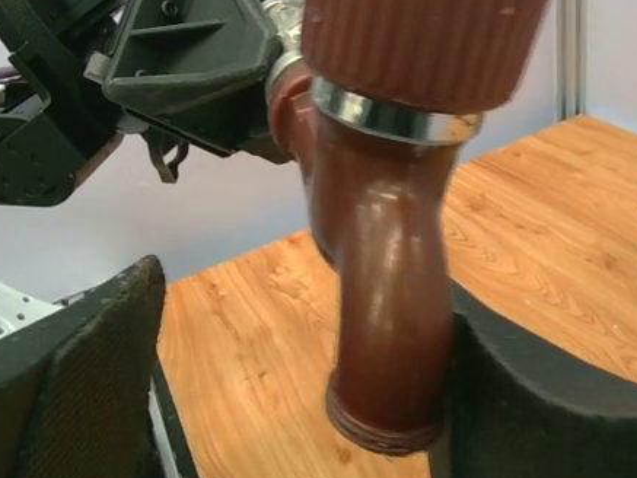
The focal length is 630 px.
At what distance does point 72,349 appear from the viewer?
9.2 cm

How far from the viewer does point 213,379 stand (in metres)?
0.637

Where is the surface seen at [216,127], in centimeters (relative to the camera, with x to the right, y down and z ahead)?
(-4.0, -4.4, 24.0)

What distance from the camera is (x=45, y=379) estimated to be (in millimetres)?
83

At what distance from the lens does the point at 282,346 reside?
2.159 feet

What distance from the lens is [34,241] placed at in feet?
2.435

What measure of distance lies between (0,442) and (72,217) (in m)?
0.724

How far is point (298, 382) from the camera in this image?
61.0cm

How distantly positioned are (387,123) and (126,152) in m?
0.691

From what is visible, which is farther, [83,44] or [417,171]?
[83,44]

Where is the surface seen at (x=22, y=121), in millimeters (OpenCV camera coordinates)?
(-153, -61, 318)

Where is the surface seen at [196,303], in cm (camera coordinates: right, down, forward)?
(-14.5, 7.5, 74.6)

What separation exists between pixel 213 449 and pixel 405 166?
20.27 inches

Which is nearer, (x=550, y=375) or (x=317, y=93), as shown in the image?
(x=550, y=375)

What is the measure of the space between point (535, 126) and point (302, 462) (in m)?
0.663

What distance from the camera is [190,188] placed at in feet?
2.588

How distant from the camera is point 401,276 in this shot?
100 millimetres

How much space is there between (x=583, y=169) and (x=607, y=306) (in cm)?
27.0

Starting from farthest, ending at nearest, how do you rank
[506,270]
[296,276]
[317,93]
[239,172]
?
[239,172], [296,276], [506,270], [317,93]

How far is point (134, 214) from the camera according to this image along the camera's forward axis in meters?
0.777

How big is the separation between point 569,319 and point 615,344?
1.91 inches

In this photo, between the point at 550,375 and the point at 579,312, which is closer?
the point at 550,375

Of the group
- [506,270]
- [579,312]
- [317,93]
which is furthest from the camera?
[506,270]
